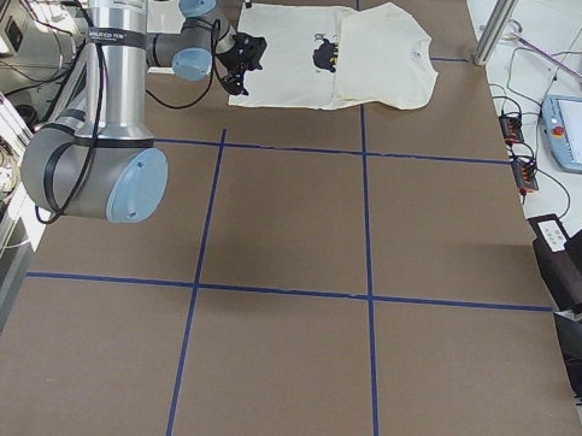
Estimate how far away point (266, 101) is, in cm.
133.5
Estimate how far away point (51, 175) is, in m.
0.655
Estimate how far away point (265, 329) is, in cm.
96.5
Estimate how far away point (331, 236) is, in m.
1.092
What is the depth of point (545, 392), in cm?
89.4
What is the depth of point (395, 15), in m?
1.579
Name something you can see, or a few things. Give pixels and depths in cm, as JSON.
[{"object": "orange black connector strip", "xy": [523, 165], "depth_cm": 128.9}, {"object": "reacher grabber stick", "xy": [512, 35], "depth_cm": 166.7}]
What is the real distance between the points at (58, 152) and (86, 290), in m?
0.470
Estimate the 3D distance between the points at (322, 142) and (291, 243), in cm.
32.2
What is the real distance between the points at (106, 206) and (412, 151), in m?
0.866
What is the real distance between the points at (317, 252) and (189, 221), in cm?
32.7
